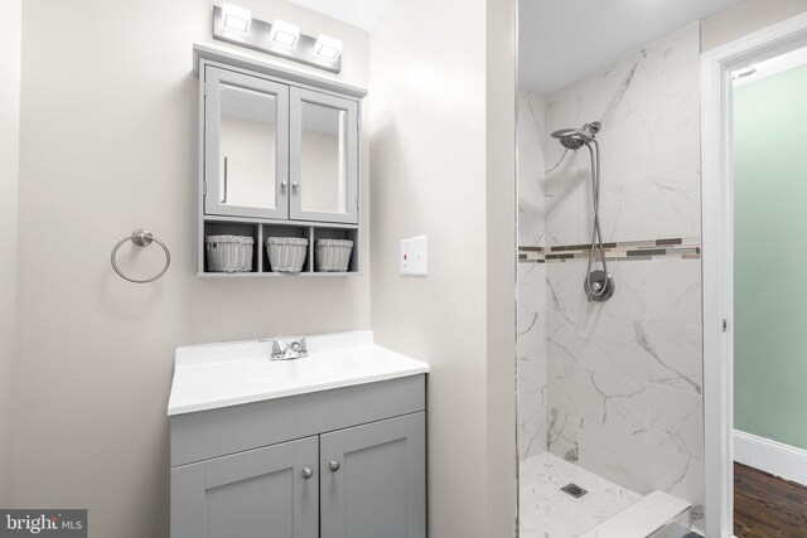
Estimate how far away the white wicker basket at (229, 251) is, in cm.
134.2
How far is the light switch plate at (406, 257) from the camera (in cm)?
146.1
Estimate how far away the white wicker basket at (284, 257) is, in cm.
143.9
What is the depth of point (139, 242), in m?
1.288
